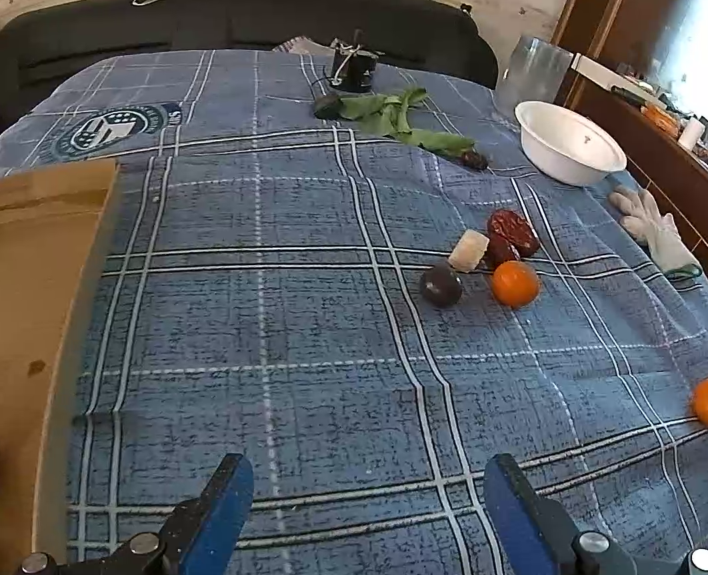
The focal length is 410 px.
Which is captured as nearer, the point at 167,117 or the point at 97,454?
the point at 97,454

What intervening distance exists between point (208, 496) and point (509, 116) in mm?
607

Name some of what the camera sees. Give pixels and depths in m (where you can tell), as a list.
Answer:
- white bowl (569, 144): 0.475 m
- white chunk (468, 250): 0.262 m
- small orange (514, 282): 0.245 m
- black sofa (237, 36): 1.094 m
- dark plum (441, 284): 0.239 m
- clear glass (537, 72)

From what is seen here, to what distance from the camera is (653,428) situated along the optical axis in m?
0.202

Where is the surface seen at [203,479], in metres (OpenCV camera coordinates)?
(-0.063, 0.076, 0.147)

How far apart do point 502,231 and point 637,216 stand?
0.790ft

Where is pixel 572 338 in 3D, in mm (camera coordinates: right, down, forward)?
(148, 30, 250)

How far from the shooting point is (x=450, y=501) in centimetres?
15.7

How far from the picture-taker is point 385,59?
1.220 meters

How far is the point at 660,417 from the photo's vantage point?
21.1cm

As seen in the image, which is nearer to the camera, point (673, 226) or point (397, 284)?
point (397, 284)

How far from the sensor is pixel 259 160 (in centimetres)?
32.0

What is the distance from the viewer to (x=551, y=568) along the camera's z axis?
2.25 inches

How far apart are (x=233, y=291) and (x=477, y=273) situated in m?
0.164

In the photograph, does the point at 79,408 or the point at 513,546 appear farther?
the point at 79,408

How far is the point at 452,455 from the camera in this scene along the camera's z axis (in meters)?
0.174

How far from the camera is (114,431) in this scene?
15.1 cm

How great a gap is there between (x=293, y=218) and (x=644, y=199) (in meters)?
0.456
